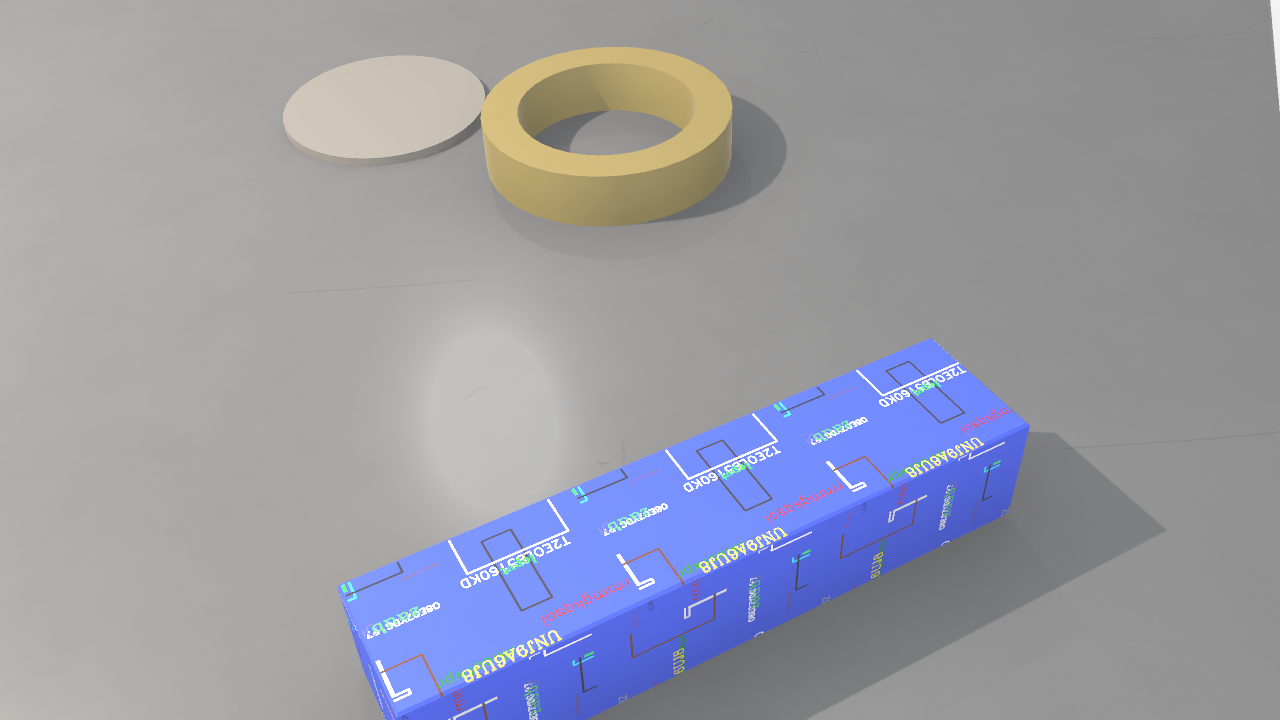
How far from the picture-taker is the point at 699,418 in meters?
0.419

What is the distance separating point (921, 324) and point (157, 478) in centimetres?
27.0

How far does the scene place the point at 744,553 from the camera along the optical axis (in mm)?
324

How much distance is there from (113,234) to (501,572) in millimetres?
282

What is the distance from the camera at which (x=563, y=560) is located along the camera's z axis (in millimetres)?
324

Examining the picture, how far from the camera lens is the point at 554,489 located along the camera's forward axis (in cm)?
39.7

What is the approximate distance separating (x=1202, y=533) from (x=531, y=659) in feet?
0.689

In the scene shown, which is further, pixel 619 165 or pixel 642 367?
pixel 619 165

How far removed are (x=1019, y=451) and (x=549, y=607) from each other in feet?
0.483

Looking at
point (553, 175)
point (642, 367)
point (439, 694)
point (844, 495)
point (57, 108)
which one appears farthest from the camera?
point (57, 108)

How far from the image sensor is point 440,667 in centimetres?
30.1

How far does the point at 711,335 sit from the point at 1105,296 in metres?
0.148

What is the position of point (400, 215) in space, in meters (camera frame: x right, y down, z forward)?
(-0.099, -0.060, 0.514)

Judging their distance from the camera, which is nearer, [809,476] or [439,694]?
[439,694]

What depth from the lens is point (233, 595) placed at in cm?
36.9

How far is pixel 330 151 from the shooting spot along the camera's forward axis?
54.5 cm

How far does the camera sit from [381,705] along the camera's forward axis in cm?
32.8

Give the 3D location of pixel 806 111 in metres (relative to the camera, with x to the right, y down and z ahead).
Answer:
(0.076, -0.113, 0.565)

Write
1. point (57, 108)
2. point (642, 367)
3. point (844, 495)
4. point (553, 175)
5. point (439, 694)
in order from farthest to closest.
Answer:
1. point (57, 108)
2. point (553, 175)
3. point (642, 367)
4. point (844, 495)
5. point (439, 694)

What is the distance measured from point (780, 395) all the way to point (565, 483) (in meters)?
0.082

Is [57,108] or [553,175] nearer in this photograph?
[553,175]

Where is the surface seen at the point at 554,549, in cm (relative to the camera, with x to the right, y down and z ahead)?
(-2.3, 5.0, 32.7)

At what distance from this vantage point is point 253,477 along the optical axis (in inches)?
15.94
